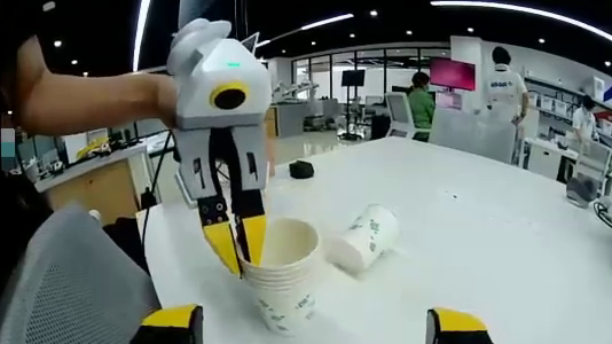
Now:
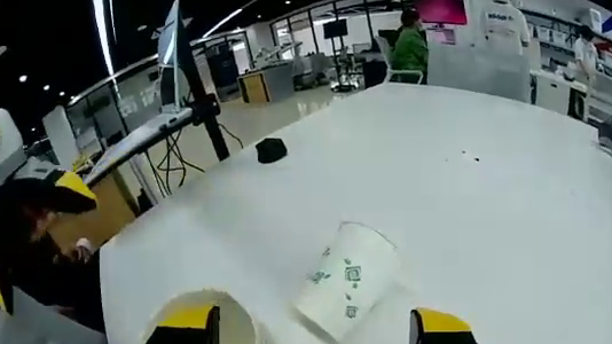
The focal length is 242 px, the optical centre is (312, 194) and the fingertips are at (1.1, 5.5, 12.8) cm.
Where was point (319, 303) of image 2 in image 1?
[354, 238]
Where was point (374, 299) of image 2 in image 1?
[383, 249]
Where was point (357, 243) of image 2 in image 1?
[378, 214]
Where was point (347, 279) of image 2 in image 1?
[371, 228]
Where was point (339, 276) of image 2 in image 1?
[367, 227]
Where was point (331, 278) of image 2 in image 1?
[362, 227]
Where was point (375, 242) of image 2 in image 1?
[388, 215]
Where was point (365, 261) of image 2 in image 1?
[381, 222]
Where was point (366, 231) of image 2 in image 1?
[383, 209]
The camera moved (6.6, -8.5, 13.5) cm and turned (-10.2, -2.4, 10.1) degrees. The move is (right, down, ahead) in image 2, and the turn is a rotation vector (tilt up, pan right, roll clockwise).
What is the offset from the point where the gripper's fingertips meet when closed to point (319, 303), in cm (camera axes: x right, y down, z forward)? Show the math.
Same point in image 1: (354, 238)
Lens distortion: small
Corrected for the turn = (354, 238) rotated by (10.2, 2.4, -10.1) degrees = (367, 186)
Parallax in y = 186 − 303 = -117 px
Pixels from centre = 186 − 194 = -8 px
Depth = (focal length × move down − pixels from centre × move ahead) / parallax = (242 × (-8.5) − (-8) × 13.5) / (-117) = (-2057 − (-108)) / (-117) = -1949 / (-117) = 16.7 cm
Right of the camera ≈ 0.5 cm
Down from the camera ≈ 8.1 cm
Offset = (right, down, depth) − fingertips = (0.5, 8.1, 16.7) − (1.1, 5.5, 12.8) = (-0.6, 2.6, 3.9) cm
Between the fingers? no
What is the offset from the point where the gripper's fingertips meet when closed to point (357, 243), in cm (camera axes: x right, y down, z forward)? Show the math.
Same point in image 1: (378, 214)
Lens distortion: small
Corrected for the turn = (378, 214) rotated by (10.2, 2.4, -10.1) degrees = (388, 158)
Parallax in y = 158 − 243 = -85 px
Pixels from centre = 158 − 194 = -36 px
Depth = (focal length × move down − pixels from centre × move ahead) / parallax = (242 × (-8.5) − (-36) × 13.5) / (-85) = (-2057 − (-486)) / (-85) = -1571 / (-85) = 18.5 cm
Right of the camera ≈ 3.5 cm
Down from the camera ≈ 3.9 cm
Offset = (right, down, depth) − fingertips = (3.5, 3.9, 18.5) − (1.1, 5.5, 12.8) = (2.4, -1.6, 5.7) cm
Between the fingers? no
